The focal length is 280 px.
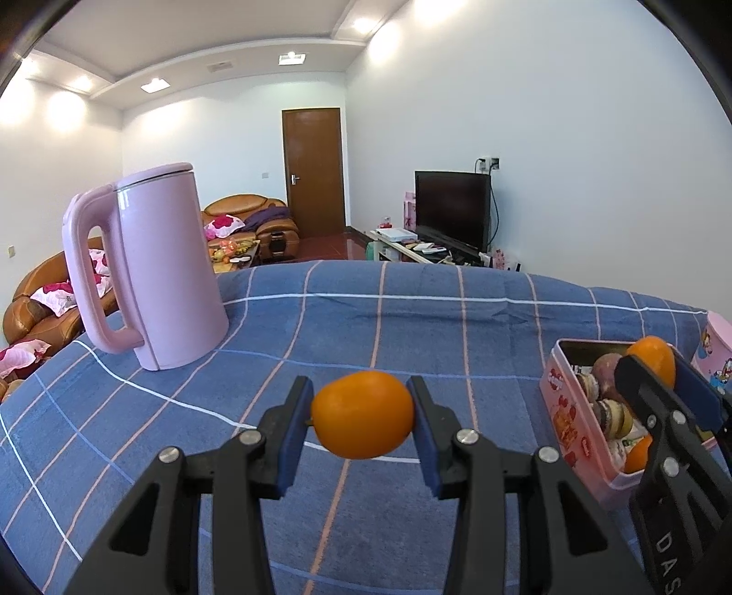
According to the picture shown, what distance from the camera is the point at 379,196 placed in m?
2.972

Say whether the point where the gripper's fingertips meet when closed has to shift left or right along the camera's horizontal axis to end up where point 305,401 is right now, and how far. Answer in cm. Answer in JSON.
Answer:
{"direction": "left", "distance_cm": 1.9}

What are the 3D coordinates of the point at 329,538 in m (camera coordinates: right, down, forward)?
(-0.016, 0.126, 0.119)

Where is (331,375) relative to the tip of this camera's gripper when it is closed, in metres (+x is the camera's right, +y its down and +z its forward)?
(-0.024, 0.022, 0.121)

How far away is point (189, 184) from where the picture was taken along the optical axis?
236 millimetres

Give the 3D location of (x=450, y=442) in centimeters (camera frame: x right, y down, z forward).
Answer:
(2.8, 3.9, 7.5)

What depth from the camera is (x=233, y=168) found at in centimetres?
335.0

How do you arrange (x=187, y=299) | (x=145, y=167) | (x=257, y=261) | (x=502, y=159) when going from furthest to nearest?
(x=145, y=167)
(x=257, y=261)
(x=502, y=159)
(x=187, y=299)

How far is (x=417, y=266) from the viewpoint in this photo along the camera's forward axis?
32.1cm

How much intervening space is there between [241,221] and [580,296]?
3461 millimetres

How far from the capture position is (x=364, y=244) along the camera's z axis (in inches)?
141.30

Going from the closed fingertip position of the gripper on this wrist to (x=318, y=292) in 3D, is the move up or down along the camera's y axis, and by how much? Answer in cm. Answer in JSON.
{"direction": "up", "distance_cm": 5.9}

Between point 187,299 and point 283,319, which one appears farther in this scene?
point 283,319

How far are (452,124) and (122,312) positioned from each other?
2.066 metres

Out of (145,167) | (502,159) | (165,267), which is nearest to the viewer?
(165,267)

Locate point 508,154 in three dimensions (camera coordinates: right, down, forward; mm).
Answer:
(823, -871, 1193)

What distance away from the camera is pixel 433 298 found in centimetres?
29.3

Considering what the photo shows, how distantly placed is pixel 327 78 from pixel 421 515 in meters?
4.822

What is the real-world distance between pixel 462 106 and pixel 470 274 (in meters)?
1.799

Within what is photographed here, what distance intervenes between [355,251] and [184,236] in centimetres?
324.7

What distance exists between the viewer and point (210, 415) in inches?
7.91

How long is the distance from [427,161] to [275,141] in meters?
2.605

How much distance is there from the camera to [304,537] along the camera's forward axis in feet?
0.391

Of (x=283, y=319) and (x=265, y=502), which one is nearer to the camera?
(x=265, y=502)

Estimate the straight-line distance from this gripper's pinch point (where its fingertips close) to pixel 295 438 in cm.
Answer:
5.2

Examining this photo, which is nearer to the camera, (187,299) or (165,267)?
(165,267)

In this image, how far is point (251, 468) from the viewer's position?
0.065m
